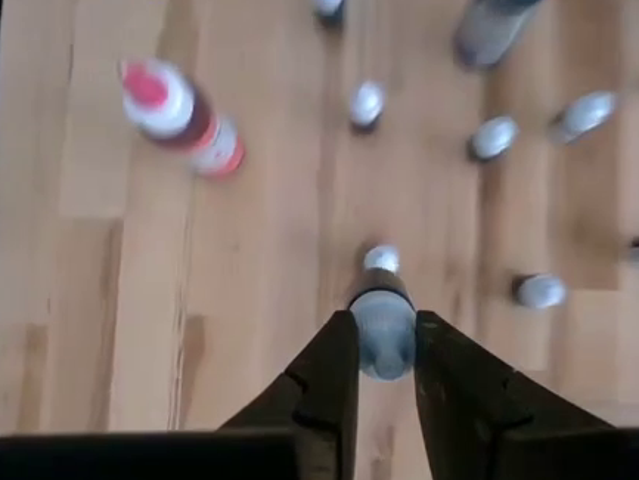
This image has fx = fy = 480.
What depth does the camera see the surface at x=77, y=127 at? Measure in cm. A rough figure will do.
32
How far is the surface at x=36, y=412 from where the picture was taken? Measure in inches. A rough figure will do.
12
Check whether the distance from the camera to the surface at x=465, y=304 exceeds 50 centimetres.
No
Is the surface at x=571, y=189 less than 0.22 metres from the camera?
No
